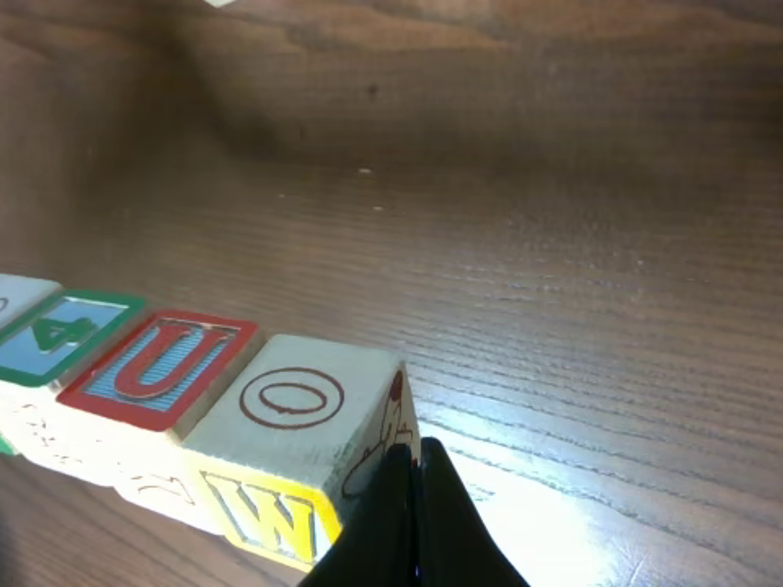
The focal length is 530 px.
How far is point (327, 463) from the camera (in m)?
0.083
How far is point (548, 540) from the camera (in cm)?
20.6
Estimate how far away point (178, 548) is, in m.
0.281
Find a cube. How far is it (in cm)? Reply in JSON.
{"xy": [291, 441], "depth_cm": 8.7}
